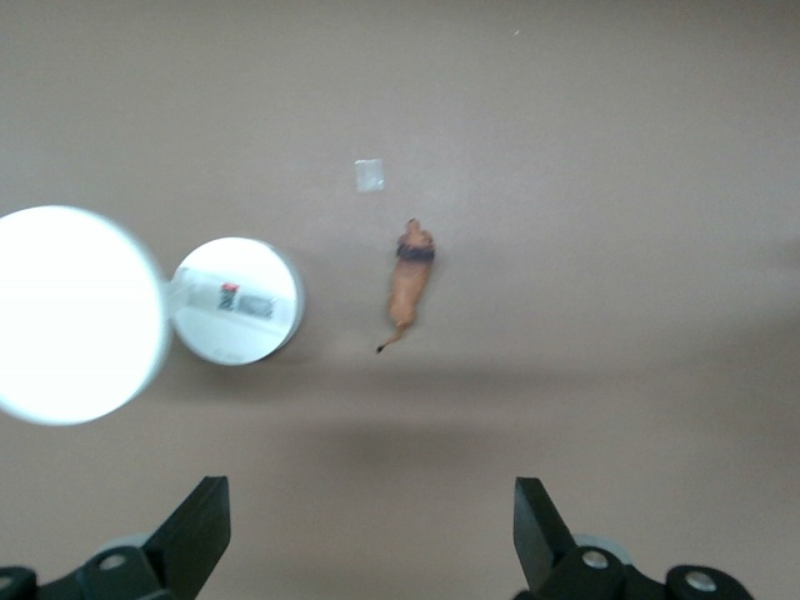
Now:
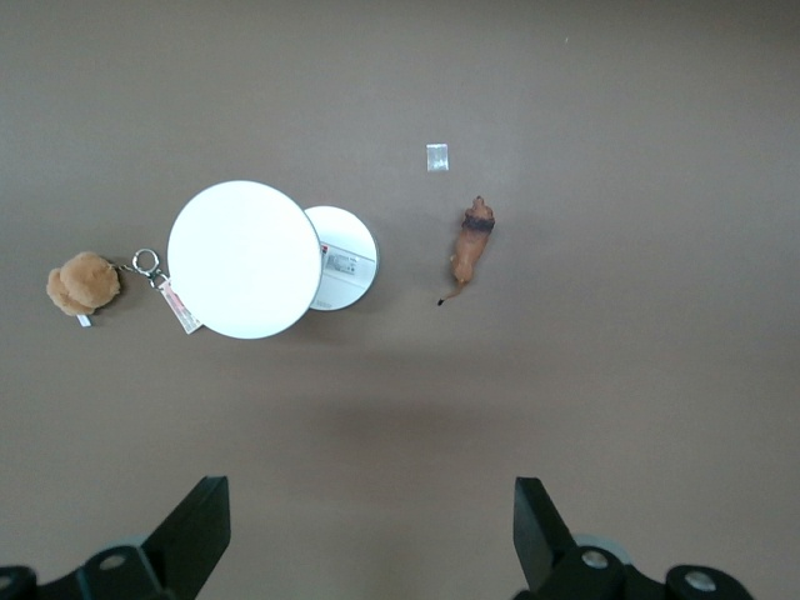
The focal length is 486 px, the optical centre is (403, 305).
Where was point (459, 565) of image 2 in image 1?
out of view
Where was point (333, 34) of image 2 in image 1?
[241, 36]
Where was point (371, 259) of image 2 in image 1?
[291, 299]
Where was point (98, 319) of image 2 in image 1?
out of view
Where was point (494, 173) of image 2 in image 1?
[438, 191]
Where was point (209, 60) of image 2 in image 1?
[96, 70]
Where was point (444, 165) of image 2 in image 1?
[378, 184]
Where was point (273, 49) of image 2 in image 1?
[171, 55]
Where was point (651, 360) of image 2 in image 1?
[640, 411]
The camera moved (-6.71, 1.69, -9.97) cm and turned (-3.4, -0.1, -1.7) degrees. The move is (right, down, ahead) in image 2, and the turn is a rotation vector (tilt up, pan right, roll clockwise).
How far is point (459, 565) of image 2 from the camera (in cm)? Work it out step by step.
Same point in image 1: out of view, so can't triangulate
Depth by eye ~ 62.7 cm
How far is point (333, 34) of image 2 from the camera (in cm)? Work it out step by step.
Same point in image 1: (241, 36)
Lens distortion: small
Without the rotation = (241, 36) rotated by (3.4, 0.1, 1.7) degrees = (245, -8)
Parallax in x = 245 - 333 = -88 px
Pixels from centre = 245 - 403 = -158 px
Depth = (focal length * move right - pixels from centre * move ahead) / parallax = (486 * (-6.71) - (-158) * (-9.97)) / (-88) = (-3261.06 - 1575.26) / (-88) = -4836.32 / (-88) = 55.0 cm
